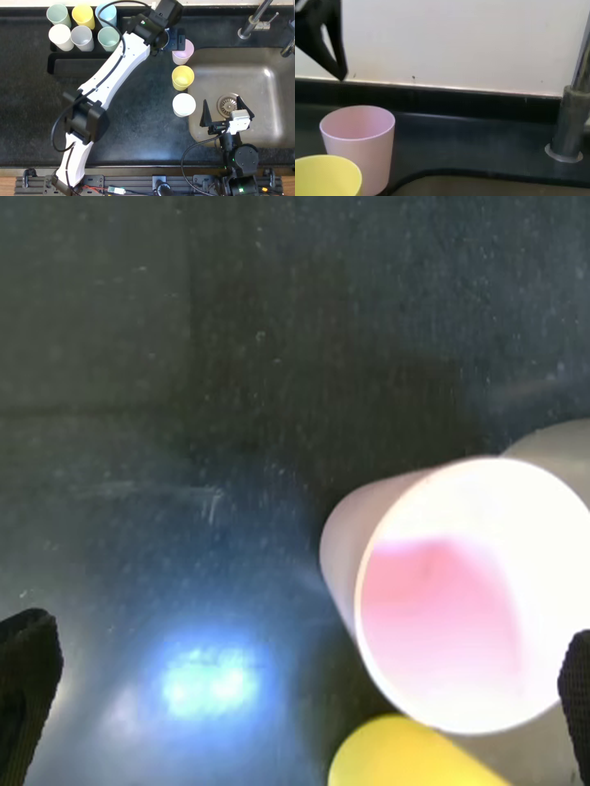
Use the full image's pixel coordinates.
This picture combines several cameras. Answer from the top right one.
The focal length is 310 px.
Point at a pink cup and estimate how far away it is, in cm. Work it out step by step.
Position in the image: (357, 149)
Opposite edges: (327, 152), (392, 152)
Size in the image = 392 - 327 = 65 px
Actual size ≈ 6.3 cm
Depth = focal length * actual size / size in the image = 310 * 6.3 / 65 = 30.0 cm
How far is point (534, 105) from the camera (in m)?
0.462
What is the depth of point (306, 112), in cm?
49.9
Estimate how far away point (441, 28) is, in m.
0.449
